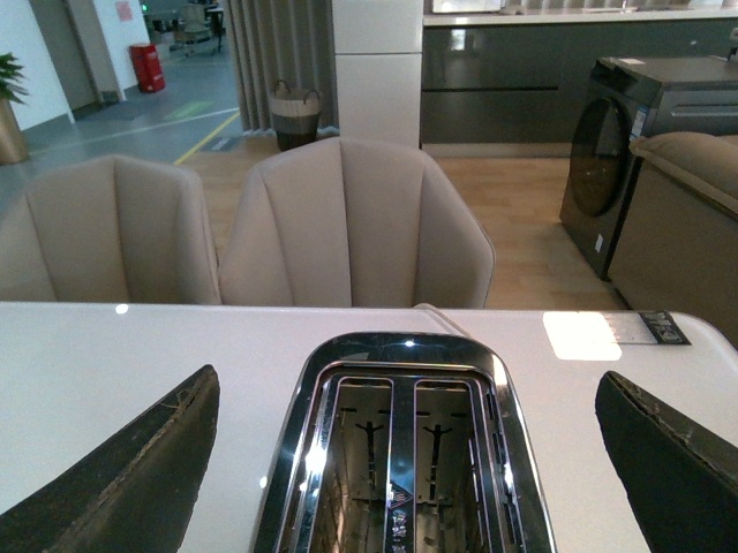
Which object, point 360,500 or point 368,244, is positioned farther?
point 368,244

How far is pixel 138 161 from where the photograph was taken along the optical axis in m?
0.83

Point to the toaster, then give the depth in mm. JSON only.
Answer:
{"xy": [398, 449], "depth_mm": 269}

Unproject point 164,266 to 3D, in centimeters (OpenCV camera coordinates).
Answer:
(-37.2, -2.8, 83.2)

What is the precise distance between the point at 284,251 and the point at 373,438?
1.840 ft

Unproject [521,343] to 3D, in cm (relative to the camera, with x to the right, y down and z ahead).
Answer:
(21.4, 8.7, 64.3)

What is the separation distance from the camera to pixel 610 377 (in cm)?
9.6

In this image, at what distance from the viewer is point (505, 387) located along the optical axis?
309 mm

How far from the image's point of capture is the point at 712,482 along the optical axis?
70 millimetres

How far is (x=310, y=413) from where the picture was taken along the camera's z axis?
0.987 feet

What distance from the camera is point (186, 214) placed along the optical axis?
784 mm

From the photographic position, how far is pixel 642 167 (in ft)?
5.73

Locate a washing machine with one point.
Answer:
[617,150]

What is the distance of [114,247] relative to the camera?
0.87m

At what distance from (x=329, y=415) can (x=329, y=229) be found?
1.989 feet

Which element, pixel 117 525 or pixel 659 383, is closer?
pixel 117 525

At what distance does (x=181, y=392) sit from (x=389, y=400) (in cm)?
25.0

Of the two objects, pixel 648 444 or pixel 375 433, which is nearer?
pixel 648 444

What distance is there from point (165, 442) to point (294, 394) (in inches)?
9.70
